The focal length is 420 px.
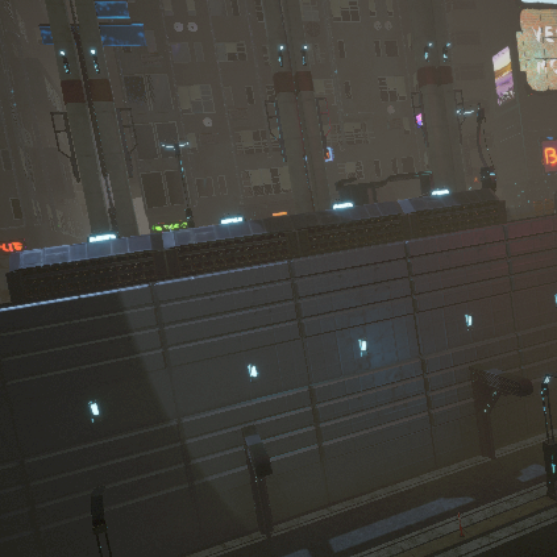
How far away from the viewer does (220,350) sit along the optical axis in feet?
61.2

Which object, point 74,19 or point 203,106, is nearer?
point 74,19

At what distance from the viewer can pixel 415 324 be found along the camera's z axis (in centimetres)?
2105

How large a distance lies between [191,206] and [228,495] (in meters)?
17.2

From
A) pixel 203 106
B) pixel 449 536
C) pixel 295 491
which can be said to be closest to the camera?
pixel 449 536

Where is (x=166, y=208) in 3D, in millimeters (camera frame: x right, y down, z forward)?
(-6981, -4401, 27485)

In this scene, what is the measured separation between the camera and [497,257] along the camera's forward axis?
21.7 m

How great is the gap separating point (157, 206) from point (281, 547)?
2035cm

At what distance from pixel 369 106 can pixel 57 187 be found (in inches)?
918

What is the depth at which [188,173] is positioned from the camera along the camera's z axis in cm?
2931

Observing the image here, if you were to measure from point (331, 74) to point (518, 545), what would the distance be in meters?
30.5

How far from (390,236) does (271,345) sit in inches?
318

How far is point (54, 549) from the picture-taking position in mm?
17561

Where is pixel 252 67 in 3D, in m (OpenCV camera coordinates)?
(-1.72, -14.78, 30.17)

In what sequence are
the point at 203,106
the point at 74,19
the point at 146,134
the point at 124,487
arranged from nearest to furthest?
1. the point at 124,487
2. the point at 74,19
3. the point at 146,134
4. the point at 203,106

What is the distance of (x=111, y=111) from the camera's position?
21782 millimetres

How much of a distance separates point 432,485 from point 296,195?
16.6 meters

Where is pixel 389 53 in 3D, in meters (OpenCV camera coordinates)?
(8.70, -17.46, 32.52)

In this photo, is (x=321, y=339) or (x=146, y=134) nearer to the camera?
(x=321, y=339)

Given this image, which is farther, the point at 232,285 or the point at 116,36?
the point at 116,36

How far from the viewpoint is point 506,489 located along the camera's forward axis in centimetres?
1842

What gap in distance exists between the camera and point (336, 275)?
1977cm

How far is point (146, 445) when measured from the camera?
18.1 metres
